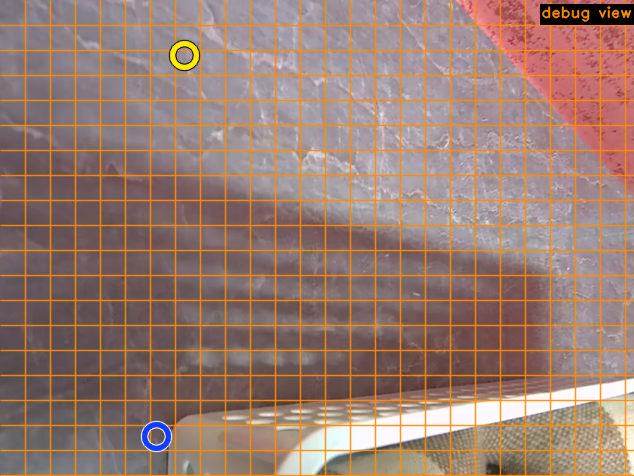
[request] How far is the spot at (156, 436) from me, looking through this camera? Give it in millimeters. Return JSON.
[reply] {"estimate_mm": 135}
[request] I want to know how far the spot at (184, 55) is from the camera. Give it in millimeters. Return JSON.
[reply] {"estimate_mm": 170}
